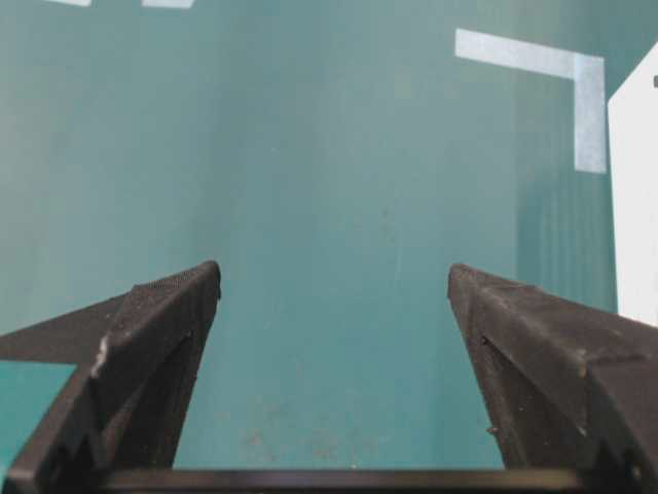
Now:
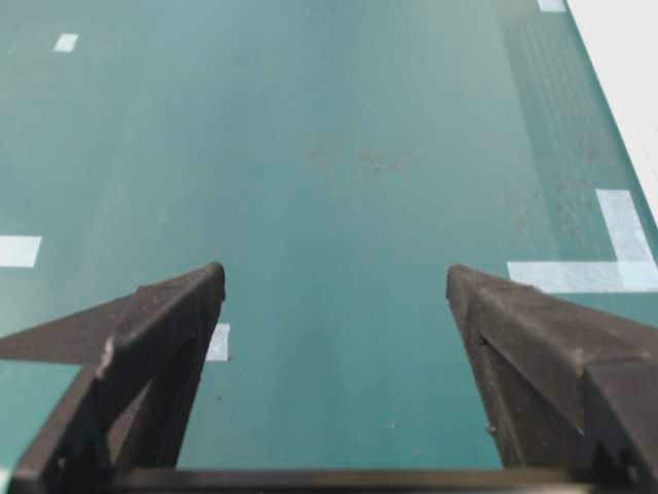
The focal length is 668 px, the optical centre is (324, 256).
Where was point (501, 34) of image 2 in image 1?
[517, 216]
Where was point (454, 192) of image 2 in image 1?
out of view
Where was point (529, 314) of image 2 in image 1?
on the gripper
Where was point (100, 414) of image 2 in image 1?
on the gripper
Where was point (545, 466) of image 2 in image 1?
on the gripper
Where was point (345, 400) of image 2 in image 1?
out of view
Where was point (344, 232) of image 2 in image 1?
out of view
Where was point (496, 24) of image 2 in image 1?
[514, 195]
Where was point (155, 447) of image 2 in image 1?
on the gripper
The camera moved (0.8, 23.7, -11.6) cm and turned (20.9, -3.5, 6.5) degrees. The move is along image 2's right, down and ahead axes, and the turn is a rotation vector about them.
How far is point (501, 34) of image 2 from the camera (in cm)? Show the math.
In image 1: (517, 216)
Lens distortion: small
Corrected for the turn = (517, 216) rotated by (-20.9, 3.5, -6.5) degrees = (580, 441)
Shift in y = 441 − 34 = 407 px
Pixels from centre = 441 − 256 = 185 px
Depth = (focal length × move down − pixels from centre × move ahead) / shift = (668 × 23.7 − 185 × (-11.6)) / 407 = (15831.6 − (-2146)) / 407 = 17977.6 / 407 = 44.2 cm
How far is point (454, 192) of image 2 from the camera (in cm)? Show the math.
In image 1: out of view, so can't triangulate
Depth by eye ≈ 35.0 cm
